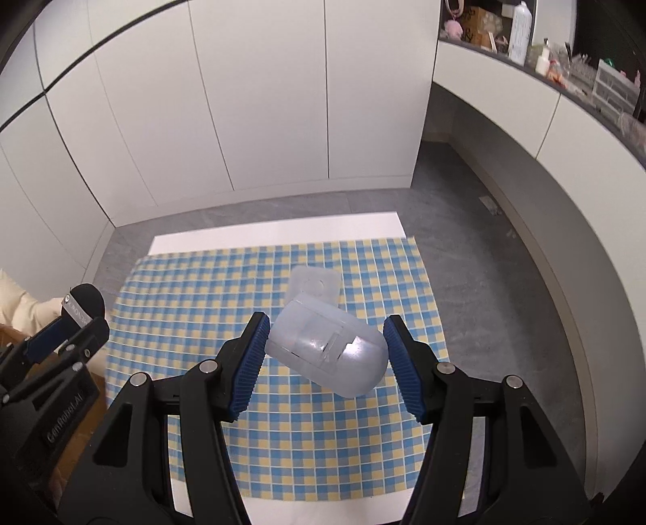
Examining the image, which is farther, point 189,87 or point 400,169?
point 400,169

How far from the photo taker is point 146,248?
1.044 metres

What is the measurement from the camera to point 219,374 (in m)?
0.070

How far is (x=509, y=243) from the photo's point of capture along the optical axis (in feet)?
3.299

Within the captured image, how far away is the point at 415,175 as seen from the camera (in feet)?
4.292

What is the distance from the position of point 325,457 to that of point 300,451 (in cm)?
3.3

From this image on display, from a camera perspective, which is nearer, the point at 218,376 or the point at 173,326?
the point at 218,376

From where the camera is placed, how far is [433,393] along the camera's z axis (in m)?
0.065

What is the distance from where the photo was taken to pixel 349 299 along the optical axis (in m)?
0.380

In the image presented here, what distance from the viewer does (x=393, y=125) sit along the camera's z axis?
0.936m

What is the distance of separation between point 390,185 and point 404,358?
1.241 m

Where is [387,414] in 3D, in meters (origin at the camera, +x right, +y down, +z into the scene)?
(0.083, 0.210, 0.274)

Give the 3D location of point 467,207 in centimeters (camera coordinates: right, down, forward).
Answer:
(75.7, -25.8, 115.4)

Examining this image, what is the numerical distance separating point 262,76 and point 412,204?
2.912ft

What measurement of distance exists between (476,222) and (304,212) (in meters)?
0.862

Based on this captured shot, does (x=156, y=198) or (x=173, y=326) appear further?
(x=156, y=198)

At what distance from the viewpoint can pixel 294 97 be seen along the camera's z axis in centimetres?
80.5

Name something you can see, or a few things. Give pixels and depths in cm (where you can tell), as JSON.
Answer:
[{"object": "translucent plastic case", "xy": [327, 351], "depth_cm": 11.2}, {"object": "puff", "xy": [87, 299]}]
